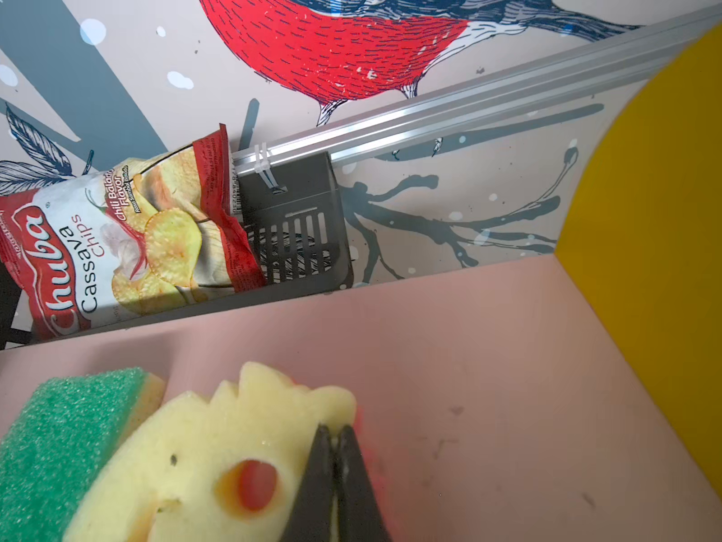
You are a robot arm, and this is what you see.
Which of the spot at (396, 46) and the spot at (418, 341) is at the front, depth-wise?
Looks like the spot at (418, 341).
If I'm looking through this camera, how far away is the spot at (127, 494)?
Looks like 9.0cm.
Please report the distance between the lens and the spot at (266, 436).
Around 9.6cm.
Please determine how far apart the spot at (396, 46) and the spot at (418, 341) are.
About 27.5cm apart.
